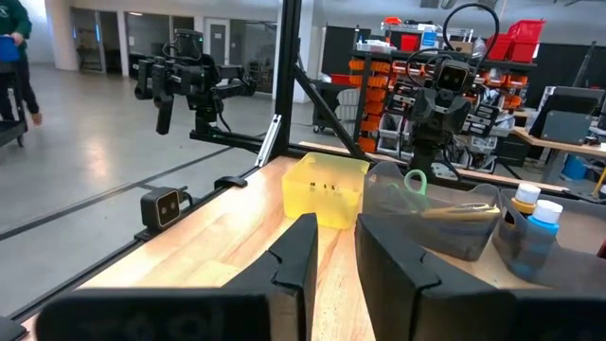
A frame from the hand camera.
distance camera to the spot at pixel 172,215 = 0.44 metres
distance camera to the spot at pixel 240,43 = 4.81 metres
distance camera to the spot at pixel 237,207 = 0.51 metres
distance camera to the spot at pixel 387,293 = 0.07 metres
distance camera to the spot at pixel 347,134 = 0.76 metres
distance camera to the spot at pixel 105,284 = 0.32 metres
